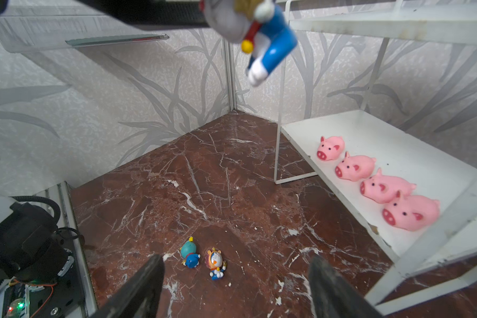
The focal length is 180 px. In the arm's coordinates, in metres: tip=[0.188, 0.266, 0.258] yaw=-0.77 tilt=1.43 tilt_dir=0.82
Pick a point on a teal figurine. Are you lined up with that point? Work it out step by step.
Teal figurine: pixel (188, 250)
Going straight down, the gripper lands: below the image
Gap right in the image ≈ -0.109 m
Gap up in the image ≈ 0.141 m
Image right, in the arm's axes = (cos(yaw), sin(yaw)) = (cos(-0.77), sin(-0.77)) = (0.718, -0.696)
Image up, in the arm's axes = (-sin(yaw), cos(yaw)) = (0.696, 0.718)
Move = gap right * image right + gap up * image up = -0.109 * (0.718, -0.696) + 0.141 * (0.696, 0.718) = (0.020, 0.177) m
New position = tip + move = (0.188, 0.266) + (0.020, 0.177) = (0.208, 0.443) m
Length of the move = sqrt(0.020^2 + 0.177^2) = 0.178 m
Lined up (within 0.02 m)? 0.178 >= 0.02, so no
